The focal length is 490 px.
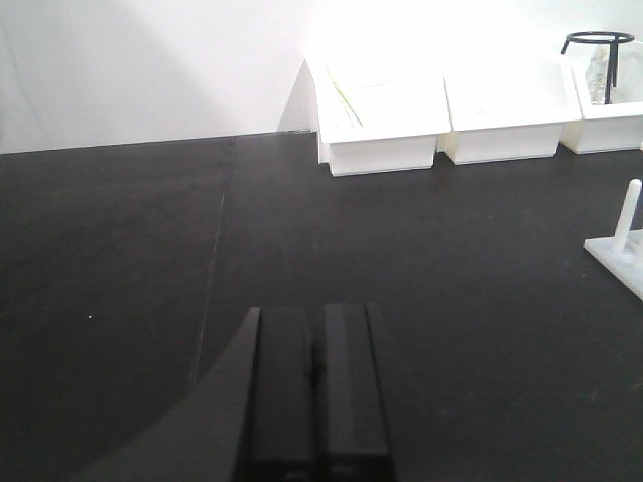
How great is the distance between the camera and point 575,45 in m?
0.684

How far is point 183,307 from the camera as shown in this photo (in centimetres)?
40.9

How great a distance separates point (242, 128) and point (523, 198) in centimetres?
45.2

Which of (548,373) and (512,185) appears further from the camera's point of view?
(512,185)

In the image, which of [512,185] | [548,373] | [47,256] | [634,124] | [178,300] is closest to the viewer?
[548,373]

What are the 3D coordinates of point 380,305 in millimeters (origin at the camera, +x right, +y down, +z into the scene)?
(56, 69, 395)

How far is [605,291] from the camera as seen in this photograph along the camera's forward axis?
0.393m

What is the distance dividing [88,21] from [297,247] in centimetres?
49.5

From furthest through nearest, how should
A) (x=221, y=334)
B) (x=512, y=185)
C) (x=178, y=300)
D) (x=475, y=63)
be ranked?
(x=475, y=63) → (x=512, y=185) → (x=178, y=300) → (x=221, y=334)

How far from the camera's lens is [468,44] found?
0.772m

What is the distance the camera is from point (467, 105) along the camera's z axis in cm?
79.1

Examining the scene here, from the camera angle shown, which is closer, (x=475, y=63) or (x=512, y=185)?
(x=512, y=185)

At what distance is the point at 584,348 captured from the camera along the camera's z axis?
34.0 centimetres

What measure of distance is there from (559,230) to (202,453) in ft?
1.593

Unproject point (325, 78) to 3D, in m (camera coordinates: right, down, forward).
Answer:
(0.019, -0.178, 0.627)

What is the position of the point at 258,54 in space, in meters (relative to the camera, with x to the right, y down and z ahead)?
(-0.078, -0.252, 0.757)

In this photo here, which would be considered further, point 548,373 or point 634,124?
point 634,124

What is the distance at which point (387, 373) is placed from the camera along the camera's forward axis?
89 mm

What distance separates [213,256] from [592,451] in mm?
335

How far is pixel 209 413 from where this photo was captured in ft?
0.250

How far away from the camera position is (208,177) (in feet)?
2.143

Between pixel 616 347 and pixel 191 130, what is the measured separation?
2.152 ft

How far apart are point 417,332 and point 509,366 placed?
0.214 ft
